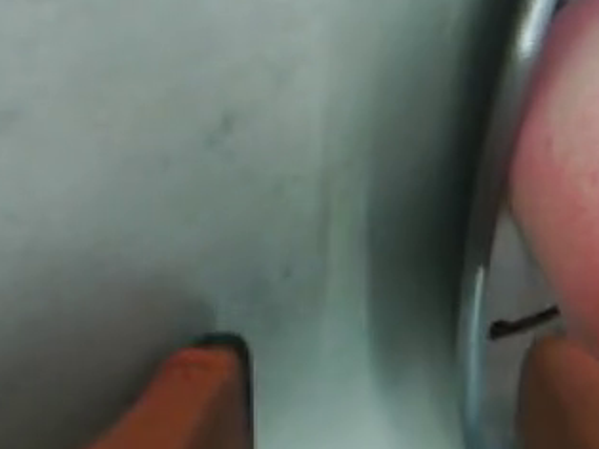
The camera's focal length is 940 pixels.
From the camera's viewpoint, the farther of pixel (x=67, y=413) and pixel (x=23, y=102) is pixel (x=67, y=413).
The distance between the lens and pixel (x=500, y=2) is 14 centimetres.
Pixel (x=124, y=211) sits 10 centimetres from the camera.
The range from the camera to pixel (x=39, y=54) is 9 centimetres.
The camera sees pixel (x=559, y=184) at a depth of 12 centimetres.
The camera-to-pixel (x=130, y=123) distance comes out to 10 centimetres.
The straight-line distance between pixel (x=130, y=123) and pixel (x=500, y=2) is 6 centimetres.
